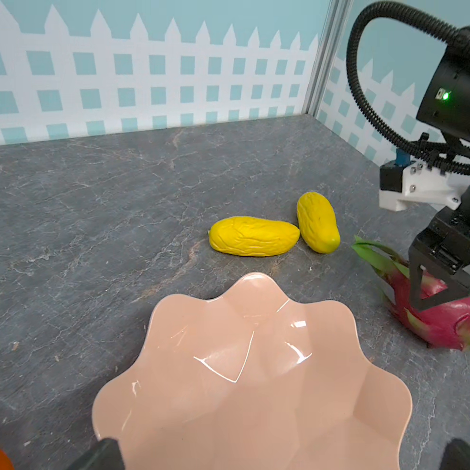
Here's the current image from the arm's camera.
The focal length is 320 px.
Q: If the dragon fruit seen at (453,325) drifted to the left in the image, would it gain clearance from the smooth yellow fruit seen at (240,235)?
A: no
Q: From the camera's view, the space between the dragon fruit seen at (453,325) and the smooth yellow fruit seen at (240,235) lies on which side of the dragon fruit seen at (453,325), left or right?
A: left
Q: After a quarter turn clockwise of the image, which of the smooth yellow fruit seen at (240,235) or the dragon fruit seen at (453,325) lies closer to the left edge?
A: the dragon fruit
